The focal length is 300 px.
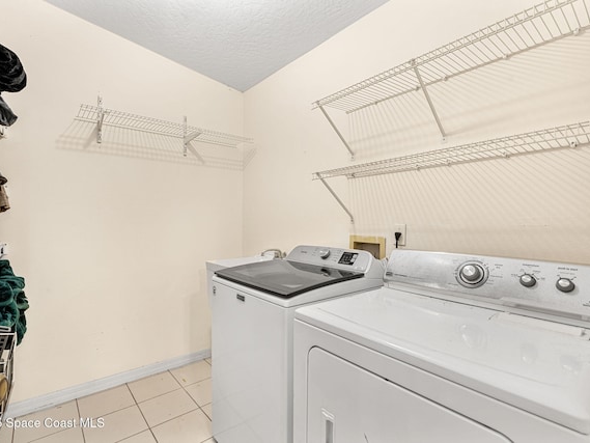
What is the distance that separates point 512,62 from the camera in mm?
1320

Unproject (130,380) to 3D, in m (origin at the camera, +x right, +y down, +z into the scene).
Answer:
(-1.29, 1.24, 2.32)

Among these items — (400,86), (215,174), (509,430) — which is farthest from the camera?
(215,174)

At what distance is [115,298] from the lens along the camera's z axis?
2.27 metres

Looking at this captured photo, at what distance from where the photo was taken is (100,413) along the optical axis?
1.97m

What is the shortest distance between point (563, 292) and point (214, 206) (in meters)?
2.50

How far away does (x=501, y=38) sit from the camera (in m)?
1.34

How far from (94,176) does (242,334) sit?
169 centimetres

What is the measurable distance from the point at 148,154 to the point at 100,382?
1.78m

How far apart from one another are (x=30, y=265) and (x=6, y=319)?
2.76 ft

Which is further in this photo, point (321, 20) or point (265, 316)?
point (321, 20)

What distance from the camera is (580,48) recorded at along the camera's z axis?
1.16 metres

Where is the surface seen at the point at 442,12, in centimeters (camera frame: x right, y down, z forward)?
(77, -108, 153)

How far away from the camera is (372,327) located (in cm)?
93

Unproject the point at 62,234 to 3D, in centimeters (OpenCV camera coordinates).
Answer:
(-160, 9, 204)

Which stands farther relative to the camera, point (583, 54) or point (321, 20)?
point (321, 20)

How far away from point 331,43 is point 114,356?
2.85m

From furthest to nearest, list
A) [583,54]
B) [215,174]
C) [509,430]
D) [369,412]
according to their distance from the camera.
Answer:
[215,174], [583,54], [369,412], [509,430]

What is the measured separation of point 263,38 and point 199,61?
0.65 m

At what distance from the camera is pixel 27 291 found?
6.33 ft

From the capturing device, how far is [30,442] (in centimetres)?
172

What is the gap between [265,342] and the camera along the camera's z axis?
1.24m

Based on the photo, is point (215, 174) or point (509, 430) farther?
point (215, 174)
